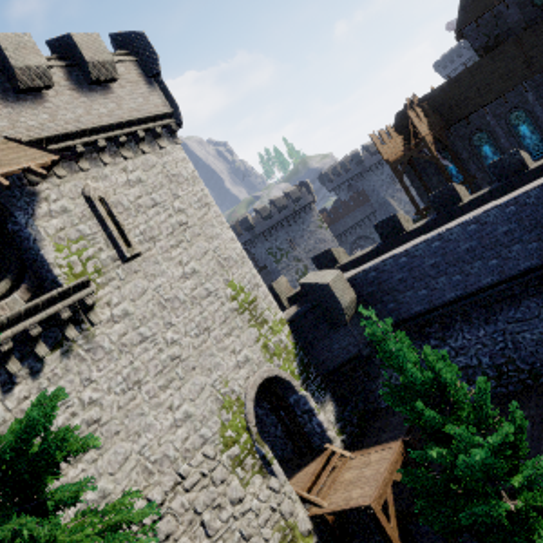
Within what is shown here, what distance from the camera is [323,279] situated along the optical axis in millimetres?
23156

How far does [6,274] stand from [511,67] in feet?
128

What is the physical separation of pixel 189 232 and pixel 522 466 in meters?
12.6

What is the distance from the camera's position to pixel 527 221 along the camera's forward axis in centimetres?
2059

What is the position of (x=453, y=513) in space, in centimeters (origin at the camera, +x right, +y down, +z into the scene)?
(386, 510, 1309)

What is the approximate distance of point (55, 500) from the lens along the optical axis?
28.1 ft

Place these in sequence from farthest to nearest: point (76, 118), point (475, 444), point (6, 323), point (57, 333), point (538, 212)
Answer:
point (538, 212) → point (76, 118) → point (57, 333) → point (6, 323) → point (475, 444)

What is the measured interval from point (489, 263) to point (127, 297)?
13.2 m

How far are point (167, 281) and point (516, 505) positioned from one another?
37.6 ft

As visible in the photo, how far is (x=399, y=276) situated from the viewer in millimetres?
23655

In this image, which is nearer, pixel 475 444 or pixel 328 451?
pixel 475 444

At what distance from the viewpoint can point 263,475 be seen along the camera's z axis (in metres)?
18.9

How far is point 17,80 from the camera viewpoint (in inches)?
651

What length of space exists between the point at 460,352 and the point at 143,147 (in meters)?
14.9

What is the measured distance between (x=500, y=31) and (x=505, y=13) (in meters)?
1.34

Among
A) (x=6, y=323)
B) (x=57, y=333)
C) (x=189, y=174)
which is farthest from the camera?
(x=189, y=174)

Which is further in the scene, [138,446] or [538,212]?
[538,212]

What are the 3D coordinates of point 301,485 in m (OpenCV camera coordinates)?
(0.95, 7.07, 20.17)

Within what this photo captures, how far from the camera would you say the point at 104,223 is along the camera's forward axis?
17.8 meters

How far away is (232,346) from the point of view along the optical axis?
20.1 meters

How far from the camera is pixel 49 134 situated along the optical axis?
17.1 m

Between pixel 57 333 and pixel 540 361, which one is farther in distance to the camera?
pixel 540 361

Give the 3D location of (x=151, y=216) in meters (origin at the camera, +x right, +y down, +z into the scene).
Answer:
(-4.15, -1.95, 19.59)
